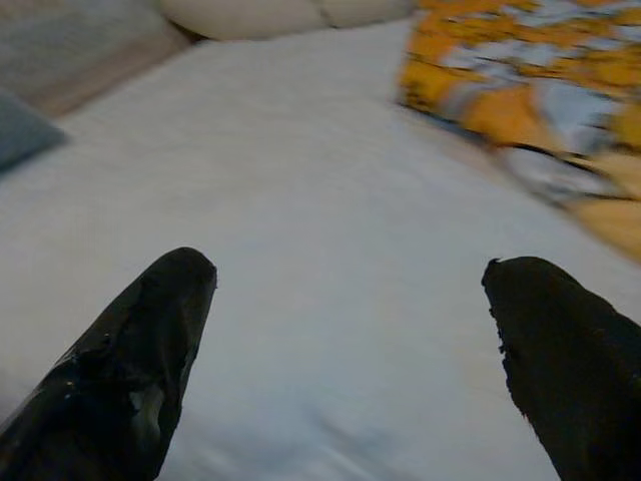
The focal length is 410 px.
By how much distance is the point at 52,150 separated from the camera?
747 millimetres

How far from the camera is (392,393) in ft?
0.96

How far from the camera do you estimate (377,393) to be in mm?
296

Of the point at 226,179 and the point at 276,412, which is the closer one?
the point at 276,412

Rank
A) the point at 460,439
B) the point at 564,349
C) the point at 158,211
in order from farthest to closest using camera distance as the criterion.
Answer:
the point at 158,211
the point at 460,439
the point at 564,349

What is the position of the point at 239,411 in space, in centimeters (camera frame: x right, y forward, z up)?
(-6.1, 30.8, -13.1)

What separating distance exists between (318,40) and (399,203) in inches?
28.52

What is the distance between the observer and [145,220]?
504 millimetres

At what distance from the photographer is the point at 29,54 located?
2.902ft

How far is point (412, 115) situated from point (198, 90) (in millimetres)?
496

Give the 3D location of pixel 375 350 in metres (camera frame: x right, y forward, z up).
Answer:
(0.043, 0.318, -0.087)

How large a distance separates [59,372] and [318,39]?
1.09 m

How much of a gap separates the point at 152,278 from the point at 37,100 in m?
1.04

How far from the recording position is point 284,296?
0.37m

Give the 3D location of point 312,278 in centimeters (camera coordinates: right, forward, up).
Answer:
(-0.7, 38.6, -3.8)

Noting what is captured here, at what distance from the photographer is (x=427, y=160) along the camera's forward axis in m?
0.51

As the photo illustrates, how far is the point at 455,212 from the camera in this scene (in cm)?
42.5

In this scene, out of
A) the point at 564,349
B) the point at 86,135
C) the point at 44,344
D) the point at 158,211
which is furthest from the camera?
the point at 86,135

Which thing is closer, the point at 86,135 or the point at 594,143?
the point at 594,143

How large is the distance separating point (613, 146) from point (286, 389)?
387 millimetres

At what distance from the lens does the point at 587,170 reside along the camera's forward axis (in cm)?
39.0

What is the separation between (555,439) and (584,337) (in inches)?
0.83

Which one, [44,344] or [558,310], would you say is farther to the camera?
[44,344]
